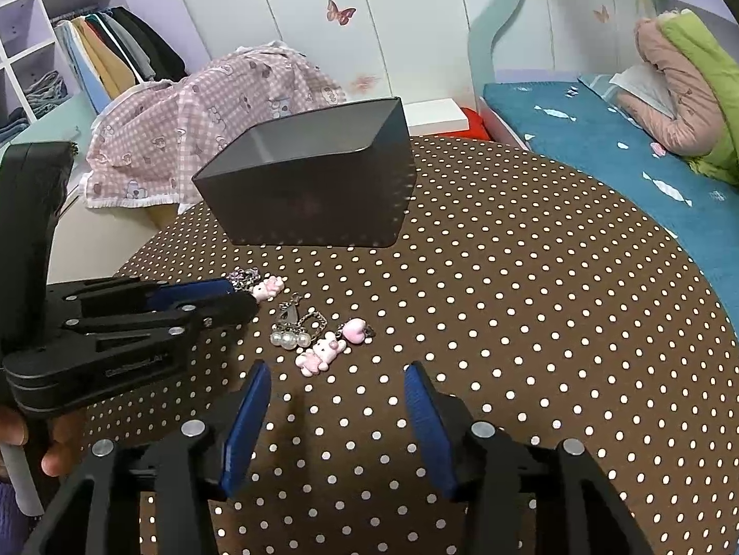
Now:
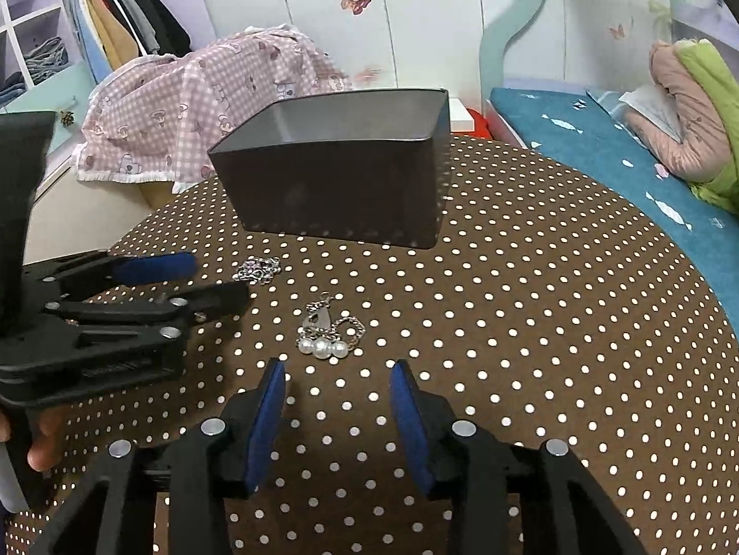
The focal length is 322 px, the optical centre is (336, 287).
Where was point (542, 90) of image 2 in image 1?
[533, 82]
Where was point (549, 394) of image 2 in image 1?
[497, 373]
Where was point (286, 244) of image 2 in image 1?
[266, 254]
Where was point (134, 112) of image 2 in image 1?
[135, 139]
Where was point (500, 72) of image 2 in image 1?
[490, 68]
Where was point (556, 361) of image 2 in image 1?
[505, 340]
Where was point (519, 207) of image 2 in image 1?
[479, 200]
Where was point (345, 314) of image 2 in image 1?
[311, 310]
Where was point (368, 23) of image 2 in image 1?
[356, 32]
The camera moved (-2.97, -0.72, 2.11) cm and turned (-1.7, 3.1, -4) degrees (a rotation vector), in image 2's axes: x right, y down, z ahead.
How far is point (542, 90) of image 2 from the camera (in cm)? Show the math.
In image 1: (533, 82)
Lens distortion: too large to triangulate
Depth by eye ≈ 100.9 cm
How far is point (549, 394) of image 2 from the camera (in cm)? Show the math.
In image 1: (497, 373)
Lens distortion: too large to triangulate
Depth by eye ≈ 11.0 cm
